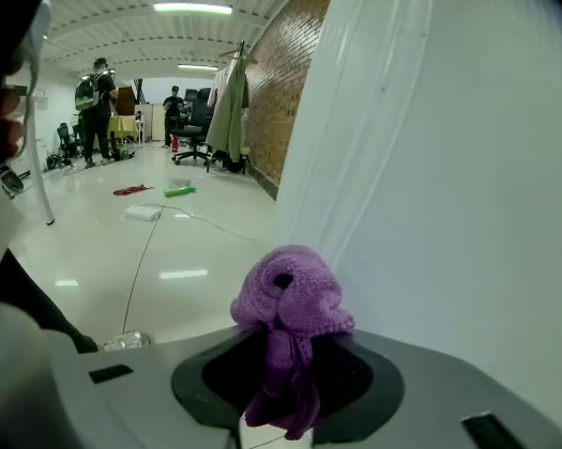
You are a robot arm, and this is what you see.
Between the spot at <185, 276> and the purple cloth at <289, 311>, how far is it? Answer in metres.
about 0.540 m

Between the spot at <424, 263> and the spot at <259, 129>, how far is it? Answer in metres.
about 2.022 m

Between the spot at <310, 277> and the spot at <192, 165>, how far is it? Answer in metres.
about 2.474 m

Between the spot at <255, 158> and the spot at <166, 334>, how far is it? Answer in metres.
about 1.872 m

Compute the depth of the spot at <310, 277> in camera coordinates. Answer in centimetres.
about 8.4 cm

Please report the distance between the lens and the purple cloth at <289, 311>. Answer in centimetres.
about 8.4 cm

